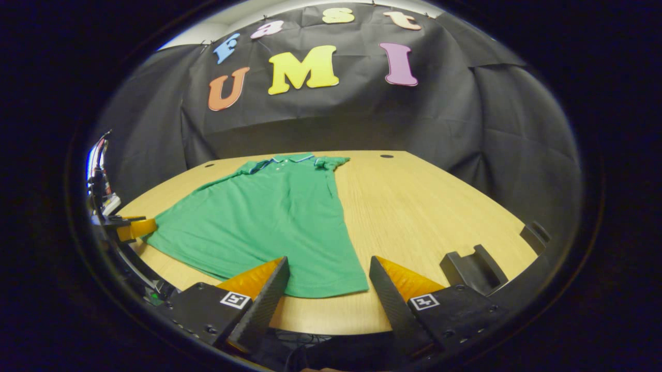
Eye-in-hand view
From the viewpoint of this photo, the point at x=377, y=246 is 179 mm away.
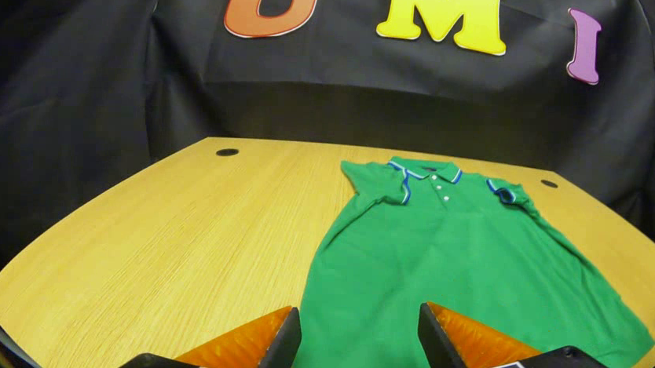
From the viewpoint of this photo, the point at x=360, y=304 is 224 mm away.
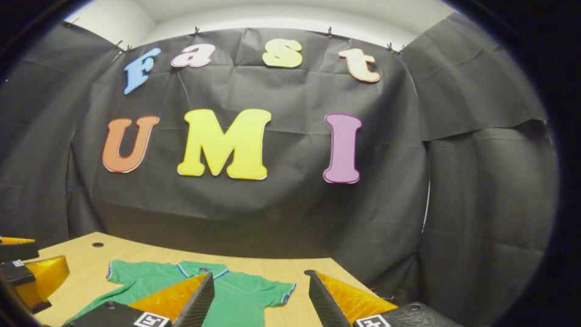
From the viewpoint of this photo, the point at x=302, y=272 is 558 mm away.
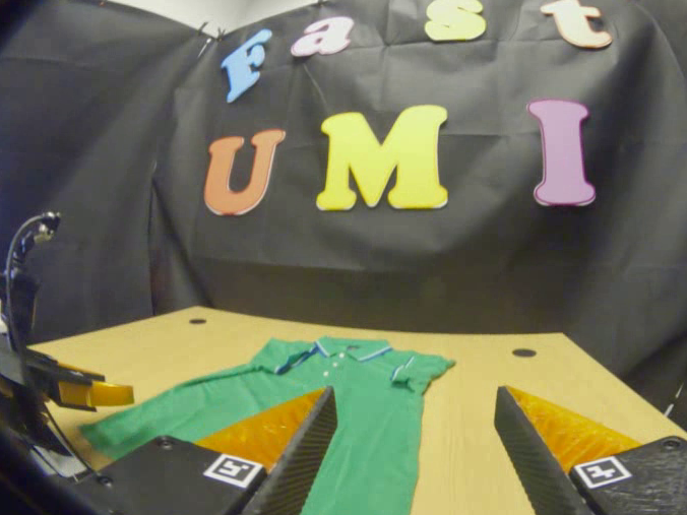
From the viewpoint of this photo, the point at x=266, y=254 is 892 mm away.
